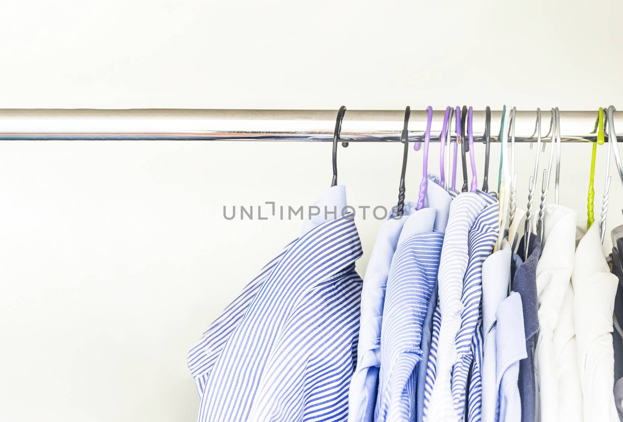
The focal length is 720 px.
Estimate the distance from the camera to the gray hanger @ <532, 188>. In m, please. -> around 0.660 metres
I want to know how far the spot at pixel <566, 349> is from the camera. In m, please. -> around 0.581 metres
What distance is the green hanger @ <592, 168> from the camera at (m)? -> around 0.650 metres
If I'm looking through this camera, how far away is the black plastic hanger @ <403, 170> (m)? -> around 0.647 metres
Judging from the image, how far is the purple hanger @ <425, 161> from the black plastic hanger @ <403, 170> (m)? -> around 0.022 metres
So how far away from us is the purple hanger @ <425, 161> in this picture (m)? -> around 0.651 metres
Which is nearer to the camera, would you say: the spot at pixel <204, 349> or the spot at pixel <343, 247>? -> the spot at pixel <343, 247>
